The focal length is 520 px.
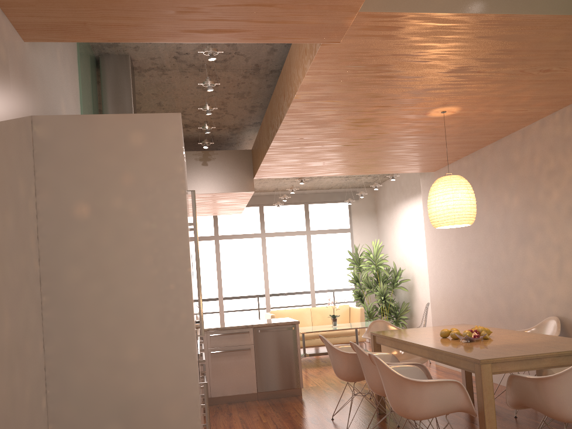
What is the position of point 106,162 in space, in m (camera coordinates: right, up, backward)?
(-0.89, 0.26, -2.60)

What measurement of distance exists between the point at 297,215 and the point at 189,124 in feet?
17.8

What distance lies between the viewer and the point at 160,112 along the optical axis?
598cm

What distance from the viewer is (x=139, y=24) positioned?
2490mm

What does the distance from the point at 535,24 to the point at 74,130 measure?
8.83ft

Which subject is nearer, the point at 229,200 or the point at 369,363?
the point at 369,363

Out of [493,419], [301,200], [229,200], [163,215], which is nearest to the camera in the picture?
[163,215]

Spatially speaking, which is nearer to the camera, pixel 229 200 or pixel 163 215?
pixel 163 215

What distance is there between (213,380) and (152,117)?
4022mm

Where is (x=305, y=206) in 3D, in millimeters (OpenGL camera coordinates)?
(445, 177, -11646)

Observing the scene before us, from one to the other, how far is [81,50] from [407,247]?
7.66 m

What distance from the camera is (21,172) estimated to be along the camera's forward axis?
235cm

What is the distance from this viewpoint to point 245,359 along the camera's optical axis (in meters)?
5.97

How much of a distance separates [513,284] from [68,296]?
15.7 feet

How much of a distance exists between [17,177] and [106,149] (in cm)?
47

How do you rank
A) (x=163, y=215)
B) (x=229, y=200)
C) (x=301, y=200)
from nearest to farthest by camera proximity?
(x=163, y=215) < (x=229, y=200) < (x=301, y=200)

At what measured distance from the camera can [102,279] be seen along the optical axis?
2516 millimetres

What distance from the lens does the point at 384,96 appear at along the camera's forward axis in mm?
4222

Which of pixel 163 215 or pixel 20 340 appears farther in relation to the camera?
pixel 163 215

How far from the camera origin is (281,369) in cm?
602

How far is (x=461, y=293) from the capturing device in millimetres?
6783

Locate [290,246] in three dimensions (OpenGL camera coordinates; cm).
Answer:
(10, -71, -1147)

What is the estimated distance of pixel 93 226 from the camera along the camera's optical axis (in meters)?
2.55
